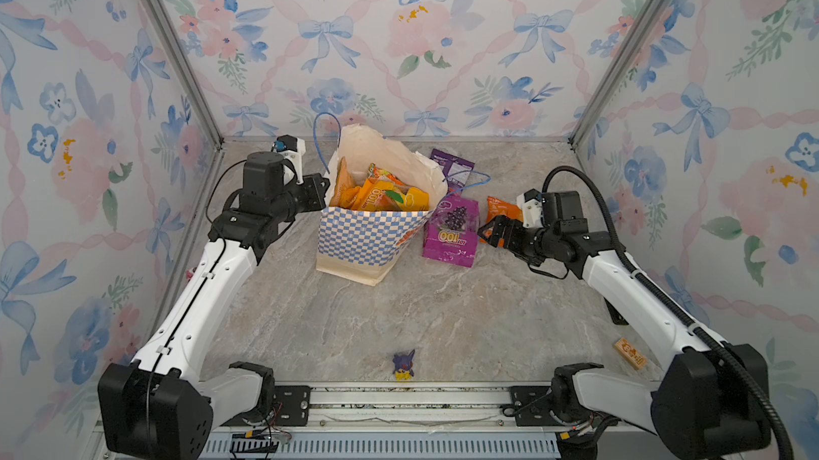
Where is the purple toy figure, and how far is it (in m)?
(403, 364), 0.758 m
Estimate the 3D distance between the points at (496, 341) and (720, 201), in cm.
53.2
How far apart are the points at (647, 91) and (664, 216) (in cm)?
31.9
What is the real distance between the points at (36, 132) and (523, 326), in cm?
99.7
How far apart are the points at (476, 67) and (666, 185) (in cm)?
55.4
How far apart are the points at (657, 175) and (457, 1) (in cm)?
65.1
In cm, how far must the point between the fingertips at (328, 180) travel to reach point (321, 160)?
4.6
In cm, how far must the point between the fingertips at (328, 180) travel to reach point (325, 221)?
8.7
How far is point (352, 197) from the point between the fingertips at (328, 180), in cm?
16.5
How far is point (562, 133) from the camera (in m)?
1.259
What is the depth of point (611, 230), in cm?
57.7
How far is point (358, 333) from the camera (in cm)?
84.7
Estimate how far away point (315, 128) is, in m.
0.746
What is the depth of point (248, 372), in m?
0.652
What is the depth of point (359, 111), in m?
1.193
